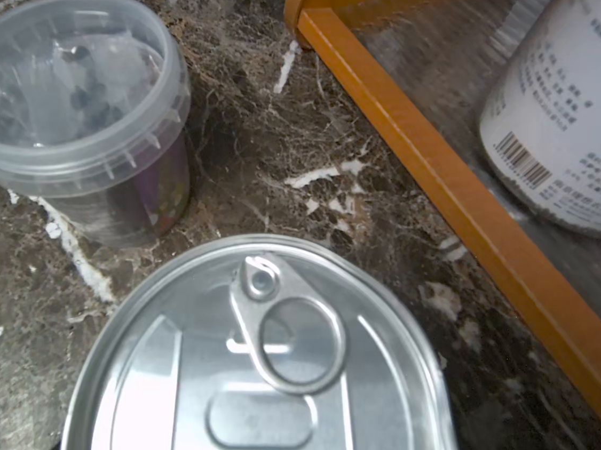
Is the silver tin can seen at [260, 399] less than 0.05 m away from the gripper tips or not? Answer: Yes
